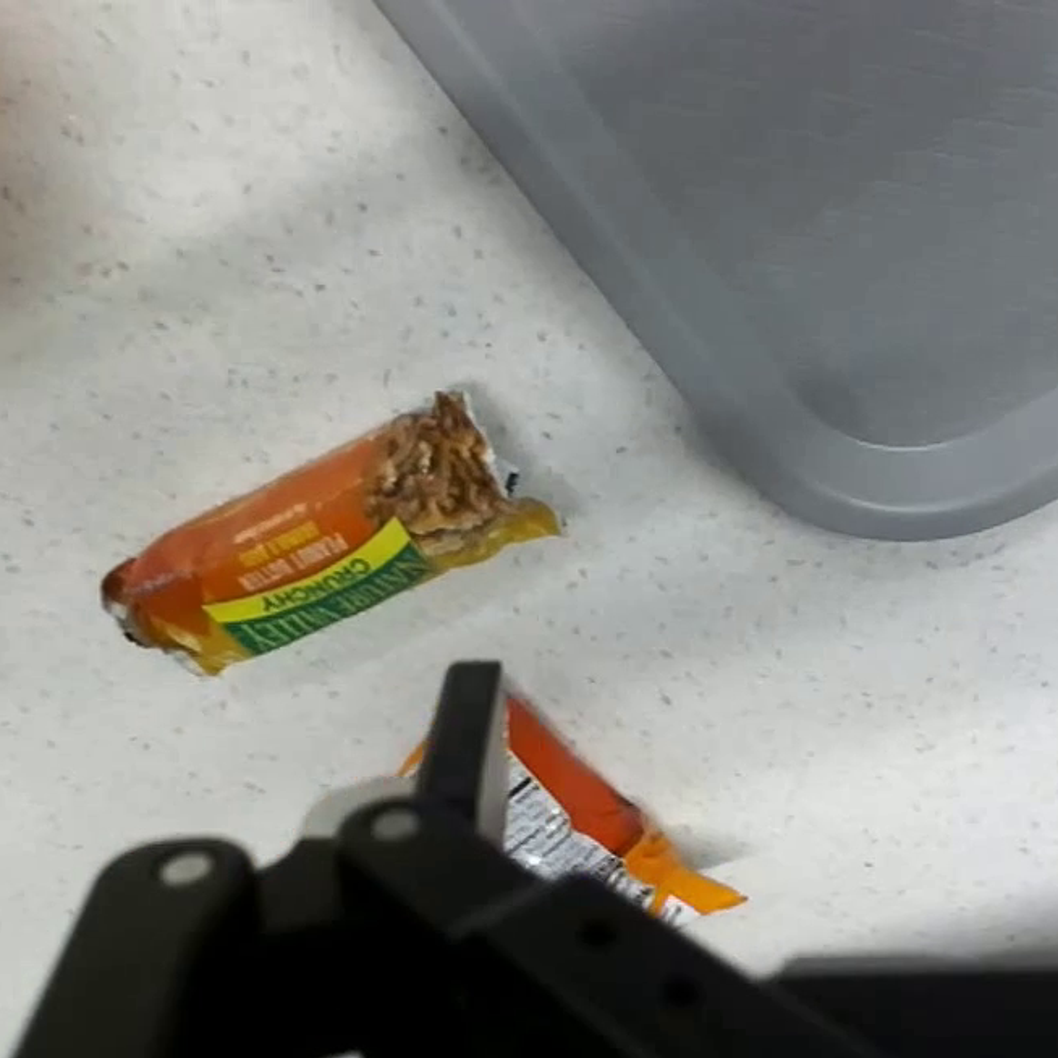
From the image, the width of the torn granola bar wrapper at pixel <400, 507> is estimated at 42 millimetres.
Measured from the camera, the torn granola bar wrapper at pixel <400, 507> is 305 millimetres away.
